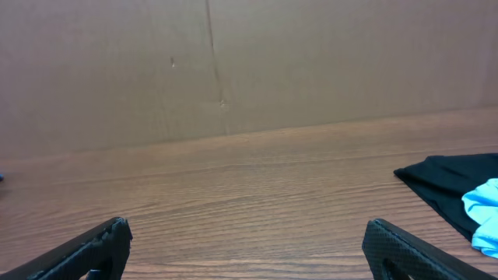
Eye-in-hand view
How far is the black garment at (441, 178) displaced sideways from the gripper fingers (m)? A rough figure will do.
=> 0.28 m to the right.
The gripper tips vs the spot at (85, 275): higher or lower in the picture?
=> Higher.
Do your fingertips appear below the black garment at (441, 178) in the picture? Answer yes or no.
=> Yes.
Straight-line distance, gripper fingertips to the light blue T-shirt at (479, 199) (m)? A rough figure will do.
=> 0.37 m.
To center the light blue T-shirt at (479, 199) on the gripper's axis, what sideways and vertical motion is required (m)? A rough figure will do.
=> 0.29 m to the right and 0.13 m down.
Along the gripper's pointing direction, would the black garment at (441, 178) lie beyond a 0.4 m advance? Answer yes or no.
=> No.
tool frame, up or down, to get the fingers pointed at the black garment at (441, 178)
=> Down.
